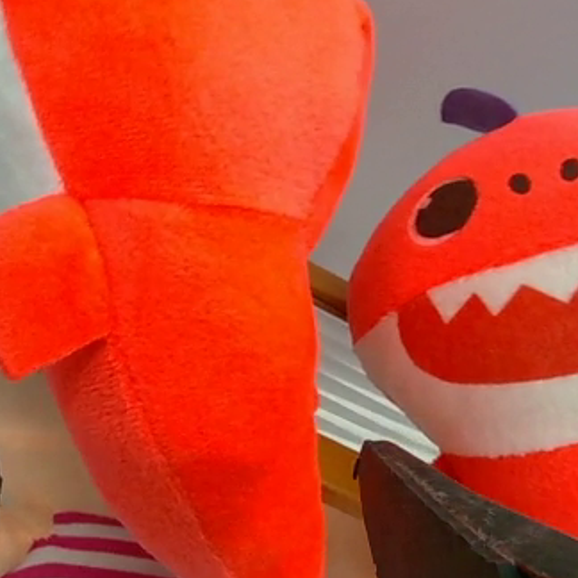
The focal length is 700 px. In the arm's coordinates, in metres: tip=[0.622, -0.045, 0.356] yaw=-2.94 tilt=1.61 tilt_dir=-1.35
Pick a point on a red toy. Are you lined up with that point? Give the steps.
Red toy: at (177, 81)
Spot straight below the gripper: (166, 466)
Error right in the picture ≈ -0.022 m
Error up in the picture ≈ 0.058 m
Picture right, in the arm's axes = (cos(yaw), sin(yaw)) = (cos(-2.94), sin(-2.94)) = (-0.980, -0.200)
Picture up, in the arm's axes = (-sin(yaw), cos(yaw)) = (0.200, -0.980)
Move = error right × picture right + error up × picture up = -0.022 × (-0.980, -0.200) + 0.058 × (0.200, -0.980) = (0.033, -0.052) m
Target = tip + move = (0.622, -0.045) + (0.033, -0.052) = (0.655, -0.097) m
Distance to move = √(0.033² + (-0.052)²) = 0.062 m
Lined up (within 0.02 m)? 0.062 ≥ 0.02, so no
